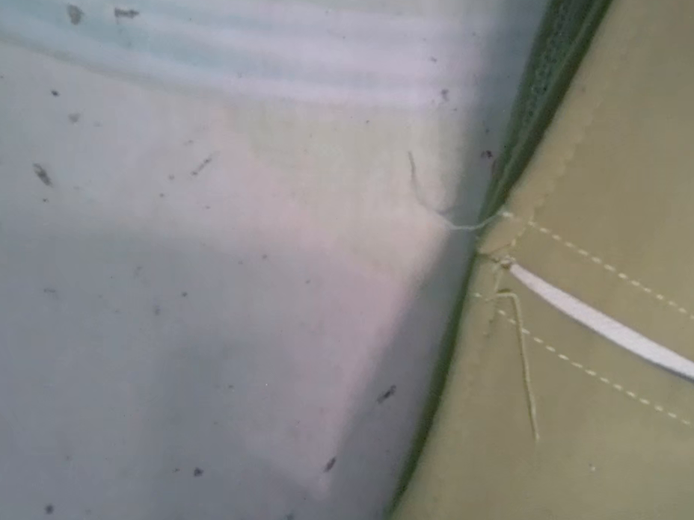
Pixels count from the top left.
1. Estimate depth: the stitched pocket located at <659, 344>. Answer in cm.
9.9 centimetres
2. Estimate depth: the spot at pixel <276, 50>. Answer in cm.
10.5 centimetres
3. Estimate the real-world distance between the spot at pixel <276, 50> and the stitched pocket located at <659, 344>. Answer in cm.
9.6 centimetres
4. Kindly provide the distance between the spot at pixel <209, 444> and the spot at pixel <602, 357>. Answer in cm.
7.9 centimetres
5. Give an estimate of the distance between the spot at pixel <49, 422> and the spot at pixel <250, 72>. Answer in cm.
7.1 centimetres
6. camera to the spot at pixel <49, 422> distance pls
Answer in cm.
9.0 centimetres
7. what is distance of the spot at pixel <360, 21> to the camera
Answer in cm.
10.8 centimetres
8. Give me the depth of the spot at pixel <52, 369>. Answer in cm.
9.2 centimetres
